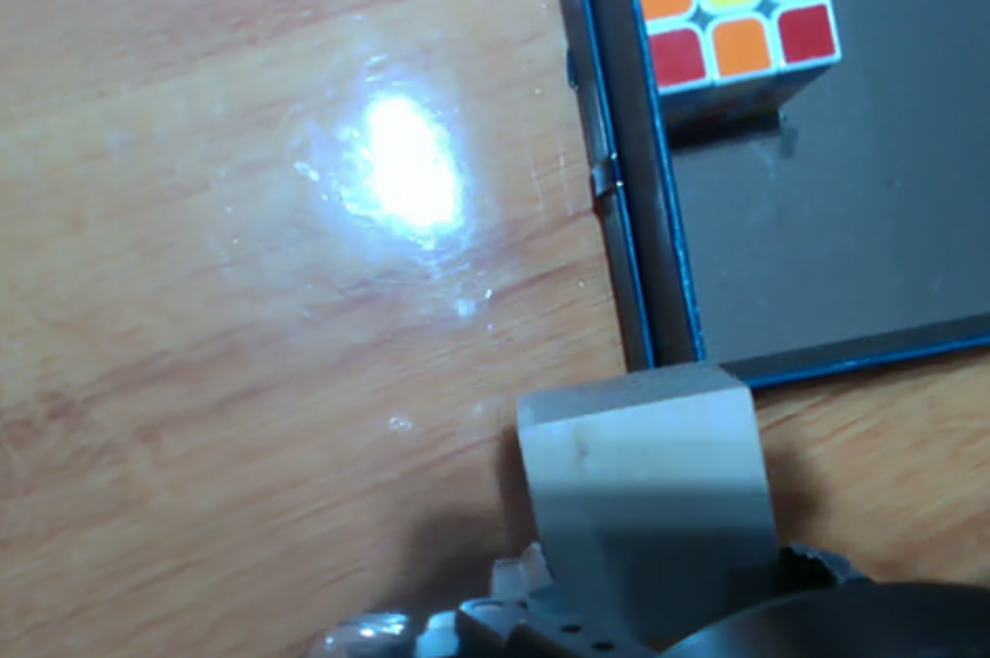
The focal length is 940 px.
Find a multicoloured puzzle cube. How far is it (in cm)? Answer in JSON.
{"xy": [745, 42], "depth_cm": 26.0}
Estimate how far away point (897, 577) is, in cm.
33.0
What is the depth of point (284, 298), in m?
0.31
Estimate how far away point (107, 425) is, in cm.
30.5
